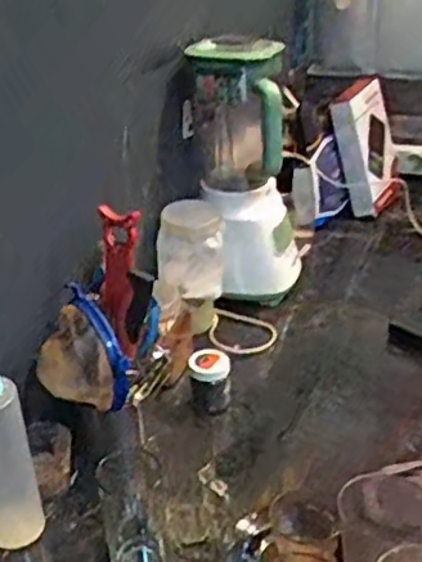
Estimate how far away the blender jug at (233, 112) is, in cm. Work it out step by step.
Edges: (233, 34), (231, 191)
True size ≈ 23.2 cm
Size in the image = sqrt((233 - 231)^2 + (191 - 34)^2) = 157 px
Focal length ≈ 750 px
Distance = focal length * true size / size in the image = 750 * 23.2 / 157 = 110.8 cm
